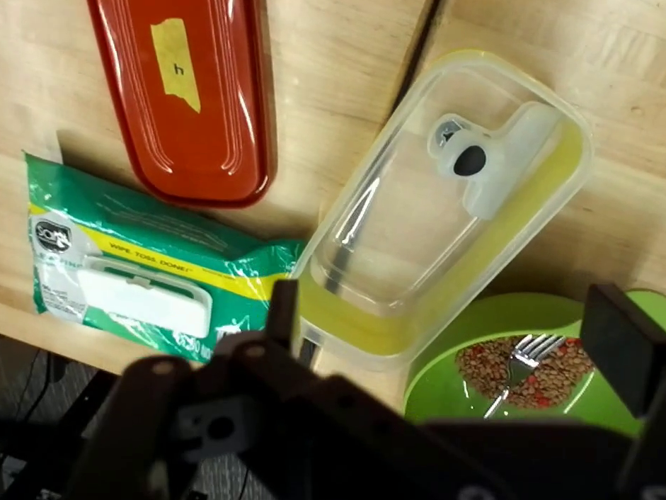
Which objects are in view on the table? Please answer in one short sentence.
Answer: The table holds a red lid with a piece of tape, a green packet of wipes, a clear container with a clip inside, and a green bowl of food with a fork.
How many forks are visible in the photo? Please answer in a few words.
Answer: One fork
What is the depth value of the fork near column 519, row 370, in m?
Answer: From where the picture was taken, the fork near column 519, row 370 is about 0.441m away.
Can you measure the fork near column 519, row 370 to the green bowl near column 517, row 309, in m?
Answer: The fork near column 519, row 370 and the green bowl near column 517, row 309 are 0.109m apart.
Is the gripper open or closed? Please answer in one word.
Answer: Open
